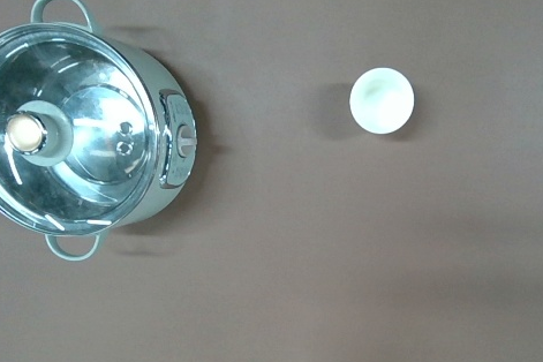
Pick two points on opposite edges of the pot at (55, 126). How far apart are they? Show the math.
Physical size ≈ 25.7 cm
Opposite edges: (6, 214), (136, 48)
Size in the image = √((136 − 6)² + (214 − 48)²) = 211 px
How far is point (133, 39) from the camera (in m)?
0.615
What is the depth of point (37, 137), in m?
0.460
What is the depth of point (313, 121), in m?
0.625
